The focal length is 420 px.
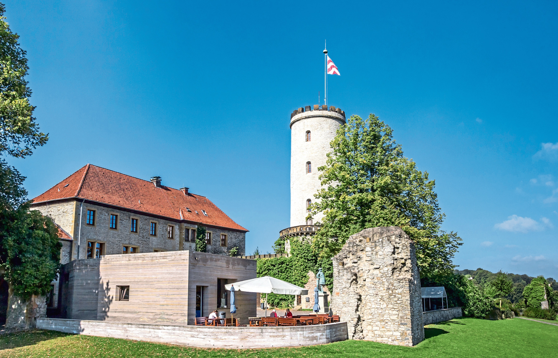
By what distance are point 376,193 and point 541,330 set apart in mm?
15510

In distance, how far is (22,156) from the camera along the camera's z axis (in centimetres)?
2177

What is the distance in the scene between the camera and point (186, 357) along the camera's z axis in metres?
15.2

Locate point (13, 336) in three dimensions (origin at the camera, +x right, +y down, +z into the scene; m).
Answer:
(-12.30, 7.31, 19.28)

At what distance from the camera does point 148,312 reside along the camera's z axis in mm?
19766

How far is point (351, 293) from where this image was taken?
19.3 meters

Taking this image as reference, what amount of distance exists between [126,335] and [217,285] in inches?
199

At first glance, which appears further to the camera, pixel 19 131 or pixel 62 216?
pixel 62 216

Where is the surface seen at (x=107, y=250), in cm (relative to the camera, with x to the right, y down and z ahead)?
(-1321, 552, 3195)

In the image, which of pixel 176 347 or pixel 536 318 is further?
pixel 536 318

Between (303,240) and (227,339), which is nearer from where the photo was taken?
(227,339)

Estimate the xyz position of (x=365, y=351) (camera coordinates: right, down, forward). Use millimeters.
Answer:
(3333, 6678, 16047)

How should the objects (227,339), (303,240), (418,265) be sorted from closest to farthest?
(227,339) < (418,265) < (303,240)

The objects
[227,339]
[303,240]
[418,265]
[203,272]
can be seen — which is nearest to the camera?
[227,339]

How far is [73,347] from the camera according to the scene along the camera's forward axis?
1700 centimetres

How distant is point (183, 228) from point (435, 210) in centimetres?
2252

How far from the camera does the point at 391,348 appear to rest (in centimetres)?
1691

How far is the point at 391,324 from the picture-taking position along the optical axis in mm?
18016

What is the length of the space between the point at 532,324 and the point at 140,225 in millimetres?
33056

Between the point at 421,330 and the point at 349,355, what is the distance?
554 cm

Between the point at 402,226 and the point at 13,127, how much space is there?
2230 centimetres

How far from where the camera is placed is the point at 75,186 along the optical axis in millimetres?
32156

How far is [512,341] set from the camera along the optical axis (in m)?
21.5
